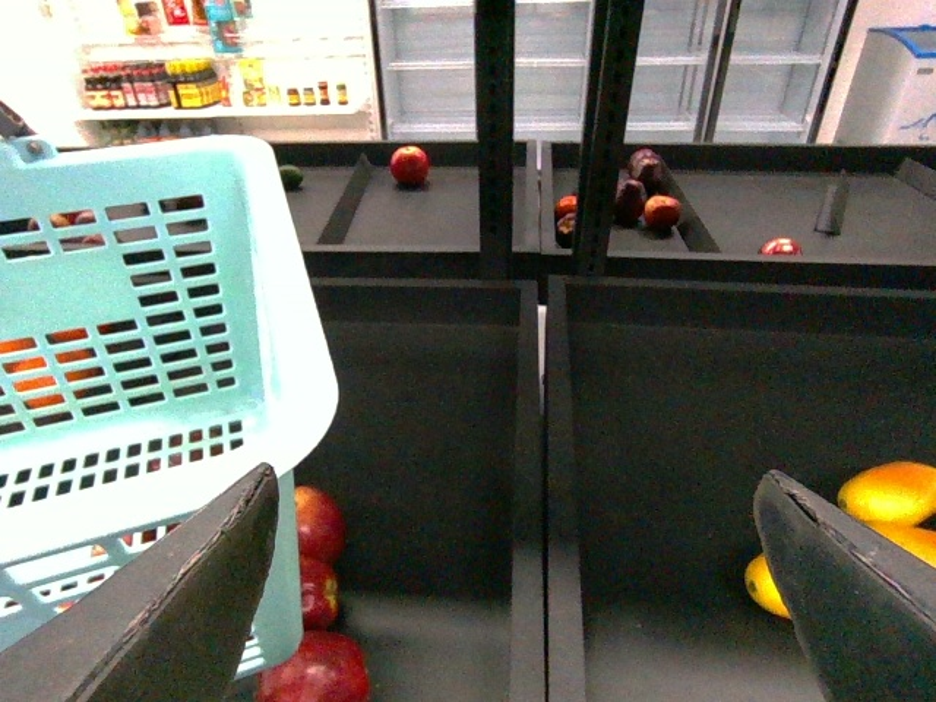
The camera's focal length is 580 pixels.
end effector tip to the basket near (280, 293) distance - 16.7 cm
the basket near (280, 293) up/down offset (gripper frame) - down by 2.6 cm
